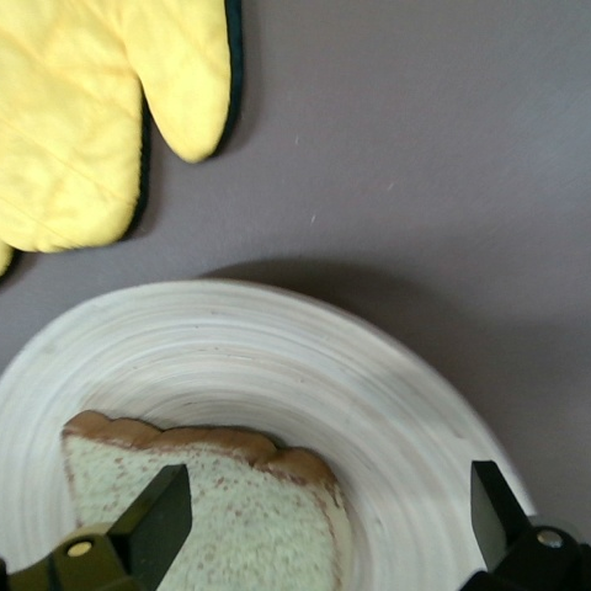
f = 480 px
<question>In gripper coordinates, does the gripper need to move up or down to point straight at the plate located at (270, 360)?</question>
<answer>Up.</answer>
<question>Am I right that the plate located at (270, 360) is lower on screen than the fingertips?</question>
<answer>No.</answer>
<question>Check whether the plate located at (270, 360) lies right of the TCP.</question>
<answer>No.</answer>
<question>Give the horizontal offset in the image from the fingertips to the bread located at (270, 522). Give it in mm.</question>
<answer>Left 30 mm.</answer>
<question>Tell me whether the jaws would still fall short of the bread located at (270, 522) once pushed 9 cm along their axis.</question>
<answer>No.</answer>
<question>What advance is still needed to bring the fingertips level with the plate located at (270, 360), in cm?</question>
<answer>About 4.4 cm.</answer>
